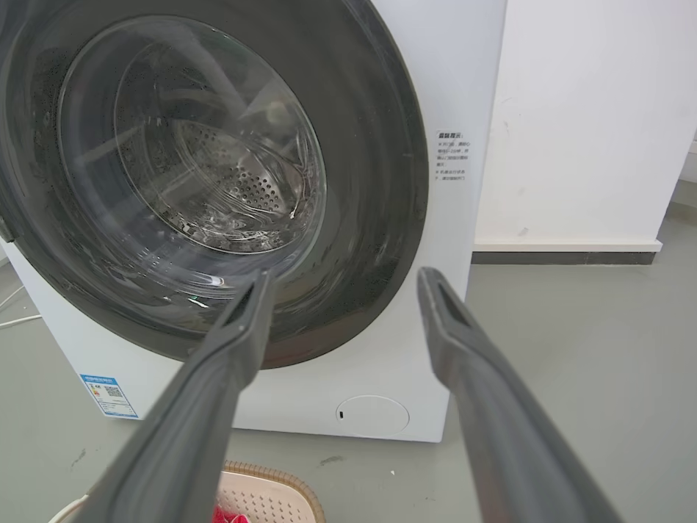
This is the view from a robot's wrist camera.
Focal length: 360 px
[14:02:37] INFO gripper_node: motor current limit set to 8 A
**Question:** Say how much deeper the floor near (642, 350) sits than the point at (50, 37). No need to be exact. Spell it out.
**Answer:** eighteen inches

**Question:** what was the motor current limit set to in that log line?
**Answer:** it was set to 8 A.

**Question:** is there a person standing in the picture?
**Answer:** no, there's nobody in view.

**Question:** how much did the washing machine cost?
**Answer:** i can't tell its price from a photo.

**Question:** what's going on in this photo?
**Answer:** a gripper's two grey fingers point toward a white front-loading washing machine with a dark round door, on a grey floor with part of a basket holding something red at the bottom.

